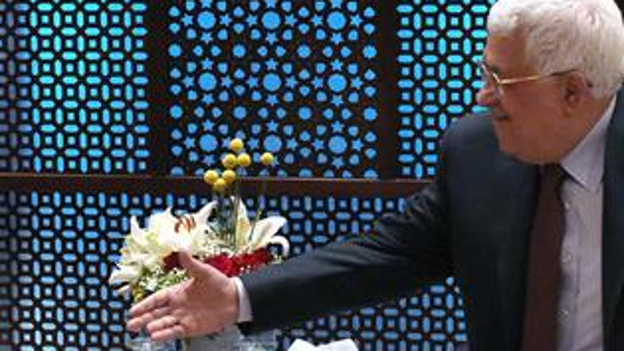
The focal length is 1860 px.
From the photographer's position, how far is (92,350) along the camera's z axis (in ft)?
17.5

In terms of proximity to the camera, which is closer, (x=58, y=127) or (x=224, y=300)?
(x=224, y=300)

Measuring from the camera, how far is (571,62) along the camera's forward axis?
319cm

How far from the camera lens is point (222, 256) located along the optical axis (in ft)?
12.6

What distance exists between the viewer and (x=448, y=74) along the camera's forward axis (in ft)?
16.7

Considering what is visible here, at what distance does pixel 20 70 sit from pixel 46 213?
1.37ft

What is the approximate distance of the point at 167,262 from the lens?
151 inches

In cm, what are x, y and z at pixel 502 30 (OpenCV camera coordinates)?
(33, -25, 322)

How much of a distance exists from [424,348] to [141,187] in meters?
0.91

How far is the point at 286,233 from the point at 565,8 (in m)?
2.16

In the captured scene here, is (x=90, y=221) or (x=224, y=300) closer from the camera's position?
(x=224, y=300)

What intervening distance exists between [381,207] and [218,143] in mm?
483

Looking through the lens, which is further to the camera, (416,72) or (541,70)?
(416,72)

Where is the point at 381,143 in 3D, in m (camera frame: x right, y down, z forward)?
(0.19, -0.09, 5.07)

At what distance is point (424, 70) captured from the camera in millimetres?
5071

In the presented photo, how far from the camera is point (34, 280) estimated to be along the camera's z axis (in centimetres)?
531

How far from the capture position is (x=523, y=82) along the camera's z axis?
321 centimetres

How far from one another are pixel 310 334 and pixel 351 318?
0.13 meters

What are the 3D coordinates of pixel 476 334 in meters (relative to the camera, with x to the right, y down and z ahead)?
(0.30, 0.29, 3.41)

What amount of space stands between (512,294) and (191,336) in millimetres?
633

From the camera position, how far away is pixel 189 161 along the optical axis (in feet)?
16.9
